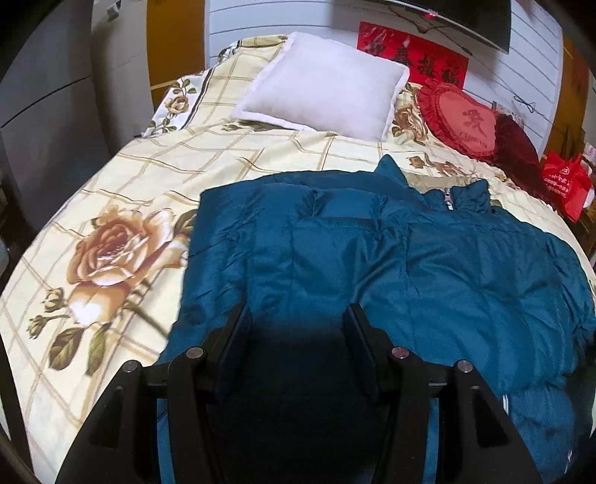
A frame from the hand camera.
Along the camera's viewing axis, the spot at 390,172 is 28.4cm out.
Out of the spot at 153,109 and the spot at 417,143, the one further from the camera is the spot at 153,109.
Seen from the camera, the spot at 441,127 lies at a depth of 66.4cm.
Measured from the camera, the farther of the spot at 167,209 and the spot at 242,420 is the spot at 167,209.
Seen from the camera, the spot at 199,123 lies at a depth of 55.8cm.
